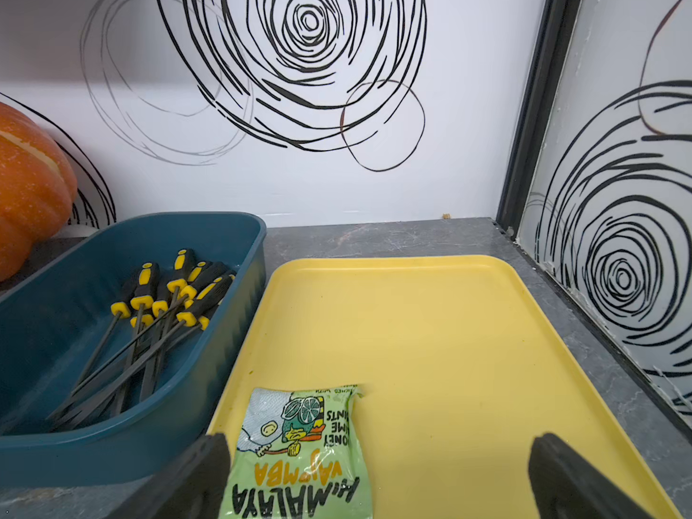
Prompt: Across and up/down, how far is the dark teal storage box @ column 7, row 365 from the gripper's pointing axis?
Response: 10.8 inches left and 3.0 inches down

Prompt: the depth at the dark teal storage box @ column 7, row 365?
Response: 9.1 inches

